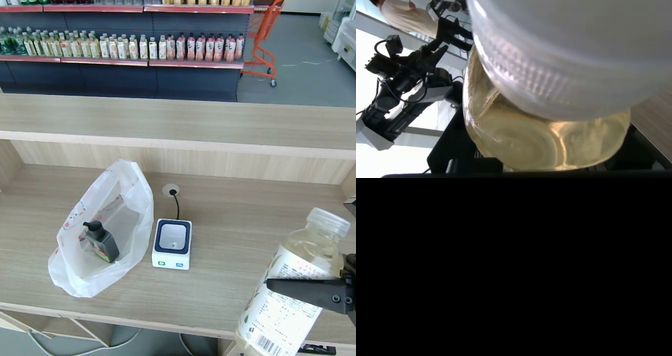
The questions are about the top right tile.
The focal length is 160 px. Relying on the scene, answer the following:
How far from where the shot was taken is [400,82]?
493mm

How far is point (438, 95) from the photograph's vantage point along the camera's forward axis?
53.2 cm
